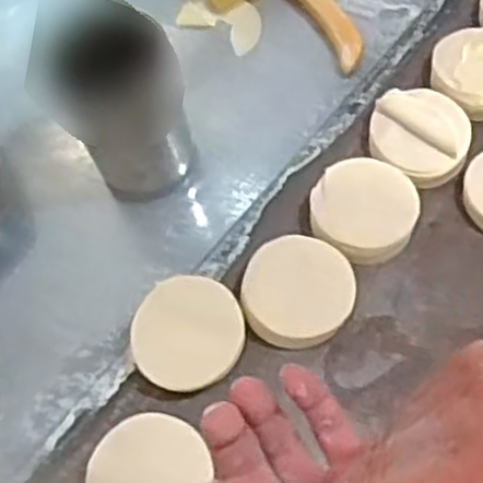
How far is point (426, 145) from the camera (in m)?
0.73
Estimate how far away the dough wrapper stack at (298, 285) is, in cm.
66.6
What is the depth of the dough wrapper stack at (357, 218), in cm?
70.4
